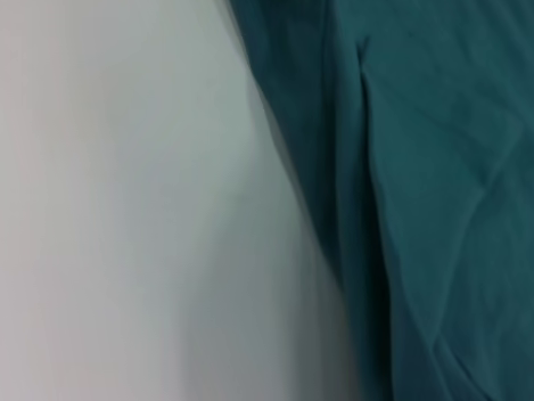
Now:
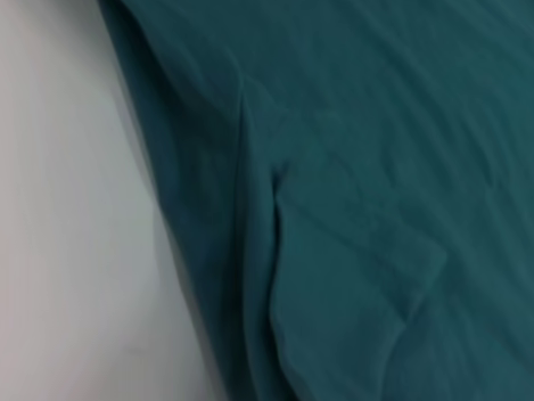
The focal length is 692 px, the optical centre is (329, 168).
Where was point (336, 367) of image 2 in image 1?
[423, 223]
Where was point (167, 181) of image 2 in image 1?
[258, 49]
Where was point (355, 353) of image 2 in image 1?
[439, 213]
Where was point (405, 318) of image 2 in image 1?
[484, 186]
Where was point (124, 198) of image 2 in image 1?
[219, 64]
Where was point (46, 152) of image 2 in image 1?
[146, 17]
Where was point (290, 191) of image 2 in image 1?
[374, 63]
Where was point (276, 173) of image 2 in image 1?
[359, 45]
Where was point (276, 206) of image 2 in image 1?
[363, 74]
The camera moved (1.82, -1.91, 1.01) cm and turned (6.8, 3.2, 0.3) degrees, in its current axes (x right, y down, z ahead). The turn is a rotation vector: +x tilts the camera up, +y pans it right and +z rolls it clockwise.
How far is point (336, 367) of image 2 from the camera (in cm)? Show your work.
Match in image 1: (423, 223)
Lens distortion: small
With the camera's turn undone = (423, 223) rotated by (-6.8, -3.2, -0.3) degrees = (386, 306)
Disparity in y = 306 - 367 = -61 px
Pixels from centre = 306 - 168 = 138 px
Depth = (focal length * move down - pixels from centre * move ahead) / disparity = (692 * (-1.91) - 138 * 1.01) / (-61) = (-1321.72 - 139.38) / (-61) = -1461.1 / (-61) = 24.0 cm
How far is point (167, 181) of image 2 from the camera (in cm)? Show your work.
Match in image 1: (258, 49)
Lens distortion: small
With the camera's turn undone = (258, 49) rotated by (-6.8, -3.2, -0.3) degrees = (219, 132)
Disparity in x = 219 - 167 = 52 px
Pixels from centre = 219 - 329 = -110 px
Depth = (focal length * move right - pixels from centre * move ahead) / disparity = (692 * 1.82 - (-110) * 1.01) / 52 = (1259.44 - (-111.1)) / 52 = 1370.54 / 52 = 26.4 cm
